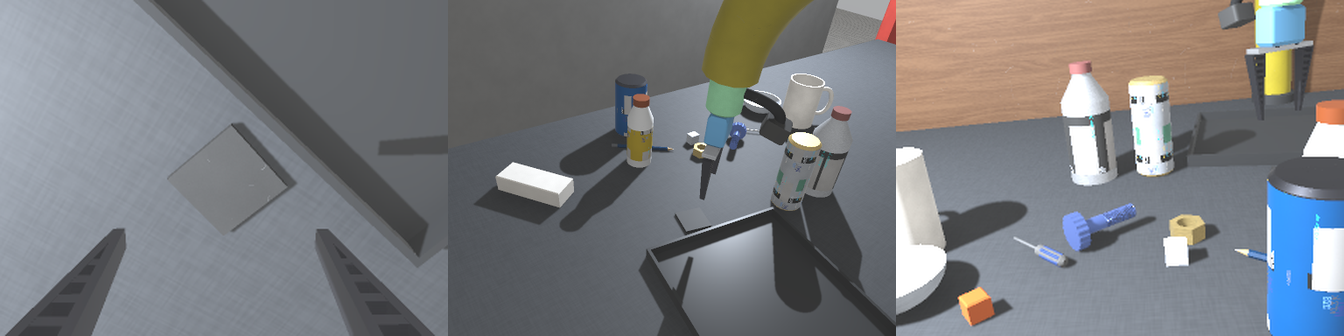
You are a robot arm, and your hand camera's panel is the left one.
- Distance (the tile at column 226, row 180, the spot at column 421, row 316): 0.15 m
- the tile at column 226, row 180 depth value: 0.20 m
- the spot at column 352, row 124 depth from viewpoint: 0.19 m
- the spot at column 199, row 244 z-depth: 0.22 m
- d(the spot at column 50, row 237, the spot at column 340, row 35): 0.19 m
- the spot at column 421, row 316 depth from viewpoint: 0.24 m
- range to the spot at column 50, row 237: 0.22 m
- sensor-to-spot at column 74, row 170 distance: 0.21 m
